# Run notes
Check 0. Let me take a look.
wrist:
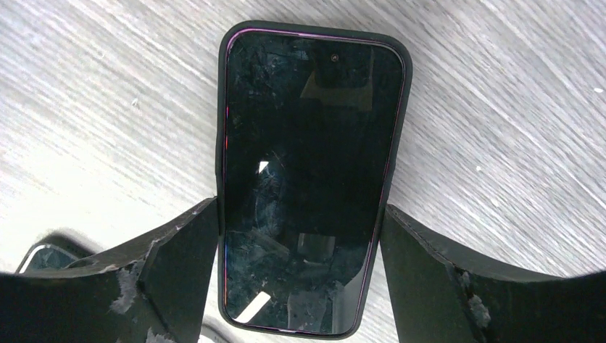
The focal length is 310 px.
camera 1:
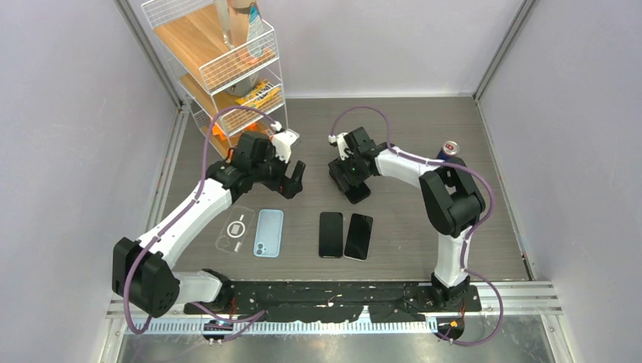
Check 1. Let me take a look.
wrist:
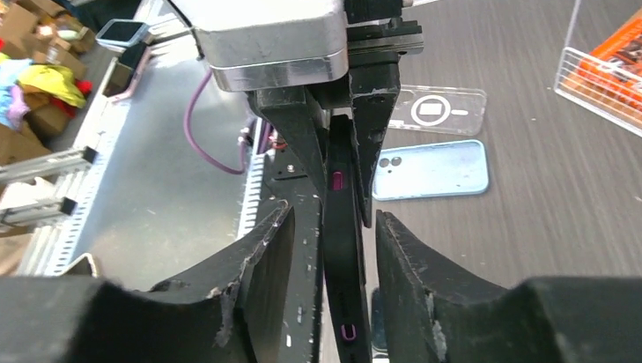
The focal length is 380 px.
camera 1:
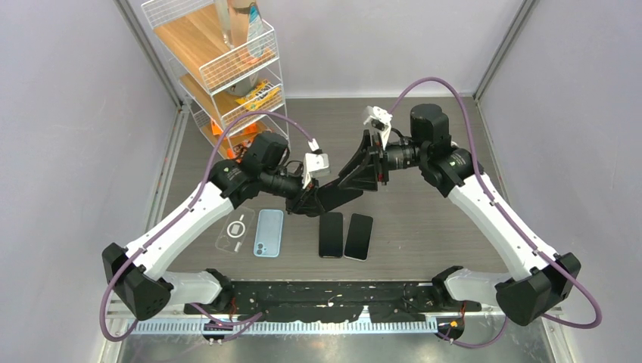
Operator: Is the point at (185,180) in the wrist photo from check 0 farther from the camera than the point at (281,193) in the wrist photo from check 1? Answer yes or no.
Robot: no
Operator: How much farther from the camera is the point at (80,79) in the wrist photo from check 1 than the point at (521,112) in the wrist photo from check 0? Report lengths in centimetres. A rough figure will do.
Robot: 242 cm
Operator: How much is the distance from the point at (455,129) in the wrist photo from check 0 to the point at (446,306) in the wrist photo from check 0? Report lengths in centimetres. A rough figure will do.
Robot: approximately 9 cm
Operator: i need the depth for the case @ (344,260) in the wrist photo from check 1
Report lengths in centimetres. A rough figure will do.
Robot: approximately 13 cm
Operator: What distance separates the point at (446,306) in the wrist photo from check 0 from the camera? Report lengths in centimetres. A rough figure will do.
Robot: approximately 7 cm
